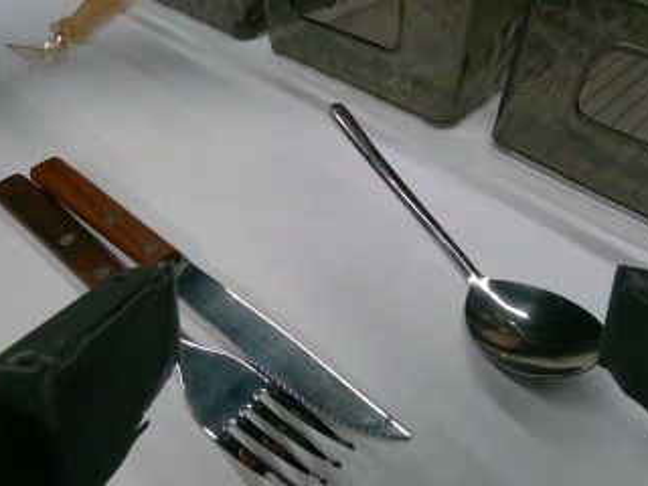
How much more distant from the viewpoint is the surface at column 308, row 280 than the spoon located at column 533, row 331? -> It's 3.2 centimetres deeper.
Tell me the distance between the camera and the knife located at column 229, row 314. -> The depth is 16.0 centimetres.
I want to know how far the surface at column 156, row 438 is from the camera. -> Approximately 13.4 centimetres.
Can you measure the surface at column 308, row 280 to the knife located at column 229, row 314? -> I get 3.2 centimetres.
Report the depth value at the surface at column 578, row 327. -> I'd estimate 13.4 centimetres.
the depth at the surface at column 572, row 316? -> 13.6 centimetres or so.
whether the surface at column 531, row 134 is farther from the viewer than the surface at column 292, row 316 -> yes
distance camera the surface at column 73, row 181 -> Looks like 20.3 centimetres.
